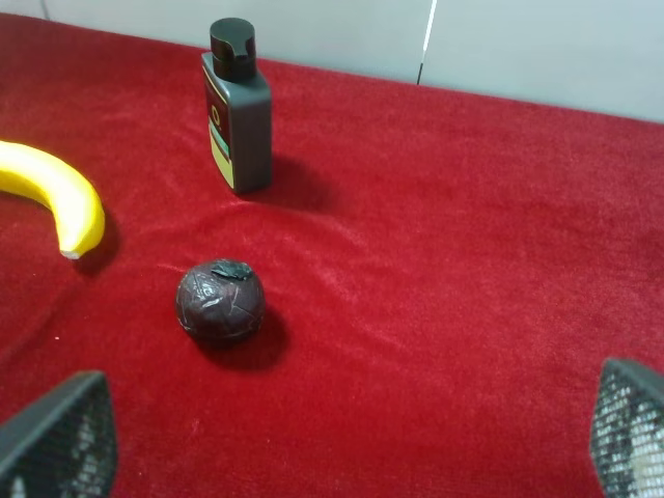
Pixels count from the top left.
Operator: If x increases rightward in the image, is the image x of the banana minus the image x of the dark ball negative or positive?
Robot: negative
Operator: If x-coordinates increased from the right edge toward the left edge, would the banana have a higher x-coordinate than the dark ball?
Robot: yes
